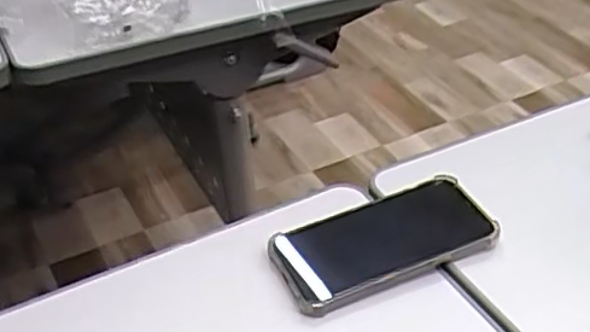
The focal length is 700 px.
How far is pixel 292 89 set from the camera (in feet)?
6.521

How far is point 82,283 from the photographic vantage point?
52.1 centimetres

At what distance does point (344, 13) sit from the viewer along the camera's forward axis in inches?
36.60

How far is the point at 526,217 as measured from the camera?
609mm

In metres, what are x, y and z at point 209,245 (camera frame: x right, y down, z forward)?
(-0.063, 0.061, 0.534)

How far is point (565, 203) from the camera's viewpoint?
1.967 feet

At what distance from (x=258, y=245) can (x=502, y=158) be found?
0.806 ft

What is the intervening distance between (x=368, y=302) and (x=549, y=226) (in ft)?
0.687

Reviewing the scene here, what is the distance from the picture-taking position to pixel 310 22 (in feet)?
2.962

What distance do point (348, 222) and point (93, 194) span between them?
3.602 ft

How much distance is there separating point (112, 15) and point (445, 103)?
132.9cm

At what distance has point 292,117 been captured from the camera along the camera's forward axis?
69.87 inches

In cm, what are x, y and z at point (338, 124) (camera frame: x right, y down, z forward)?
(11.4, -9.9, 179.6)

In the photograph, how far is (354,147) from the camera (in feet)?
5.983

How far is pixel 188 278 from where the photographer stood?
53.9 centimetres

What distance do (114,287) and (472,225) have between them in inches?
10.79

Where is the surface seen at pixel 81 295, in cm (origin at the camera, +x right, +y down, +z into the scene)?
(-15.6, 9.6, 52.5)
